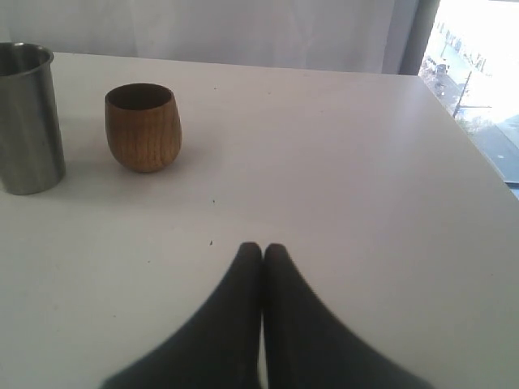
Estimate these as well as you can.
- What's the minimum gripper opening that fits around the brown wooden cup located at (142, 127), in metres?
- About 0.081 m.
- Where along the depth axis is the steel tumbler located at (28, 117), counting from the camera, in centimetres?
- Maybe 36.2 cm.
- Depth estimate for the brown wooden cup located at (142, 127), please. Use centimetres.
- That's 41.7 cm.
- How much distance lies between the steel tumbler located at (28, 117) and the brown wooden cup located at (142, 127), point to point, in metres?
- Roughly 0.101 m in a straight line.
